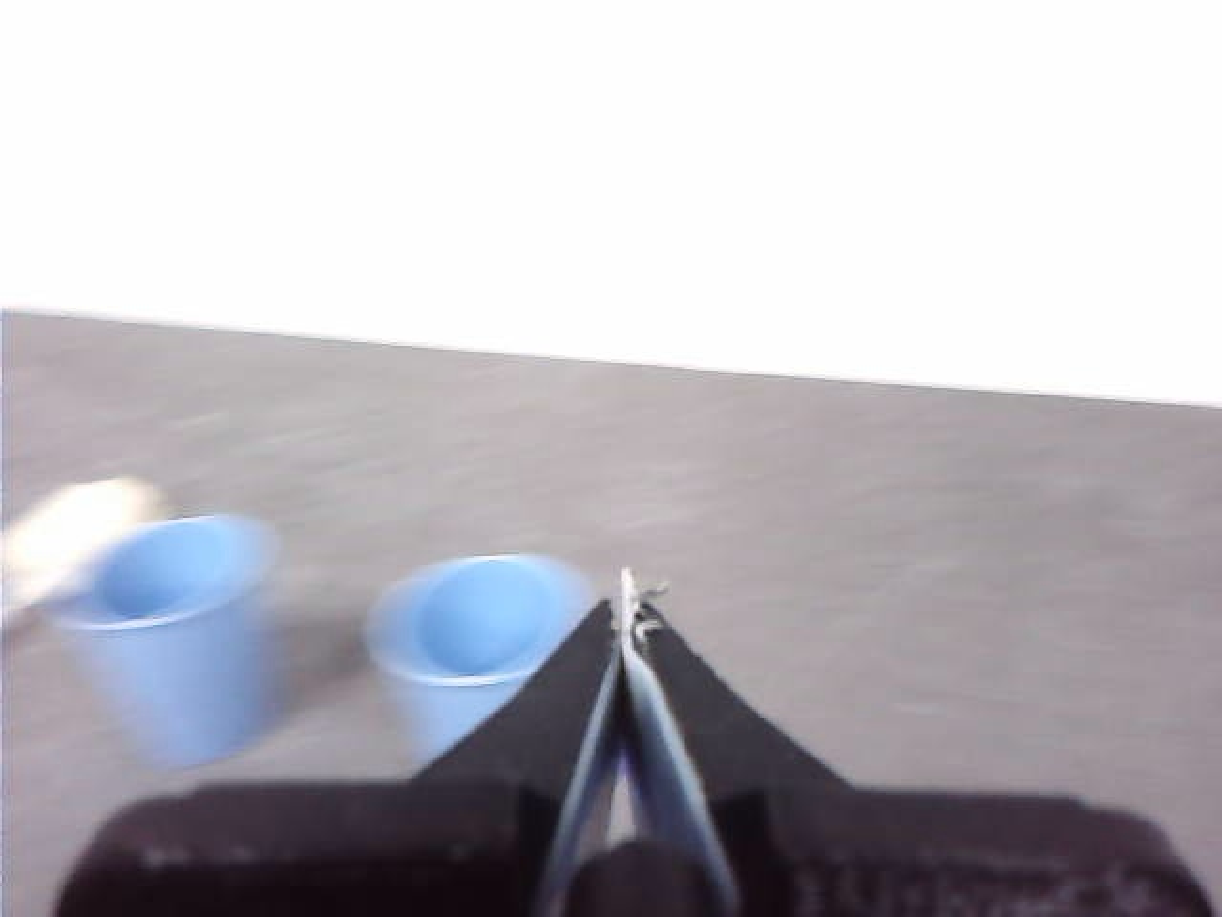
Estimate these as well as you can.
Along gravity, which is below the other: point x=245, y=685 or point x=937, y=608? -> Point x=937, y=608.
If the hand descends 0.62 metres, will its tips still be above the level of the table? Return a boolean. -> False.
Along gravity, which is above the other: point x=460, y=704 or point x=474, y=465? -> Point x=460, y=704.
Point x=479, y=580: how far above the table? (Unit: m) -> Roughly 0.108 metres.
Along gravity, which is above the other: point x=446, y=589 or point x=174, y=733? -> Point x=446, y=589.
